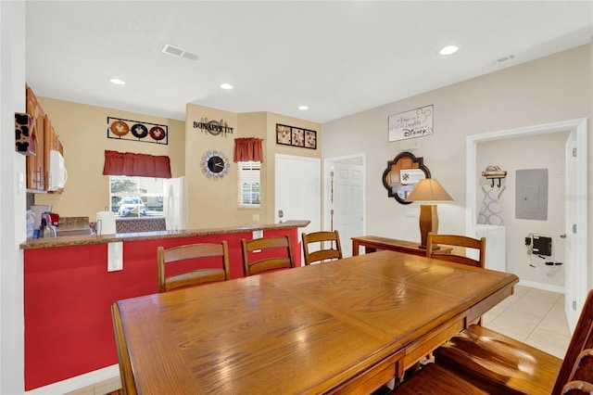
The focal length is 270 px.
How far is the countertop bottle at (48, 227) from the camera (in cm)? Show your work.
Edge pixels: (45, 218), (45, 237)
True span ≈ 22.9 cm
Span in the image = 237 - 218 = 19 px
Depth = focal length * true span / span in the image = 270 * 22.9 / 19 = 325.4 cm
